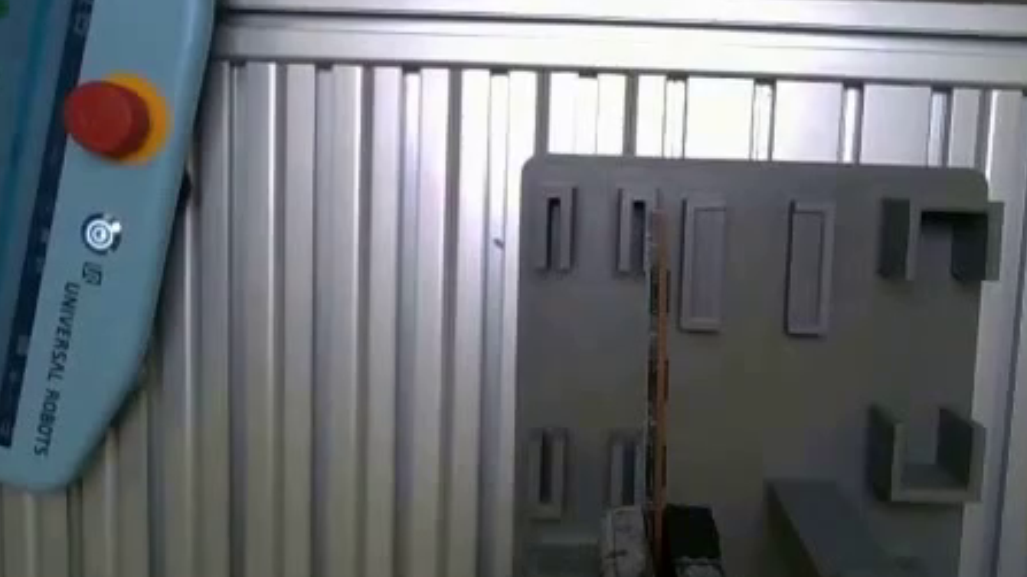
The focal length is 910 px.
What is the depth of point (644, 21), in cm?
40.3
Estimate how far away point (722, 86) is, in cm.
40.4
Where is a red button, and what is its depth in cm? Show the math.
Pixel: (106, 118)
Edges: (107, 83), (107, 157)
Apparent span = 157 − 83 = 74 px
True span ≈ 2.9 cm
Distance = focal length × true span / apparent span = 910 × 2.9 / 74 = 35.7 cm
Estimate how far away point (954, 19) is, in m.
0.397
